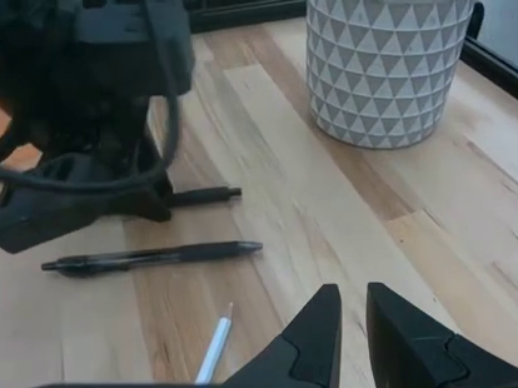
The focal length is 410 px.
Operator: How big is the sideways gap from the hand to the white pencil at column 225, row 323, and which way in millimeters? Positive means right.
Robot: -63
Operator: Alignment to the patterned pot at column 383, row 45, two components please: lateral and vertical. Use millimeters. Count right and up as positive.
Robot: 39, 75
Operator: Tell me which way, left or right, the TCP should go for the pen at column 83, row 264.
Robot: left
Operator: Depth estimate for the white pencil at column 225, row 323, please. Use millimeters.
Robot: 241
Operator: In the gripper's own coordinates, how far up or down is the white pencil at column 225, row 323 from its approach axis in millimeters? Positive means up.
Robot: -83
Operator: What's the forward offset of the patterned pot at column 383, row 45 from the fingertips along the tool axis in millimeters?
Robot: 224
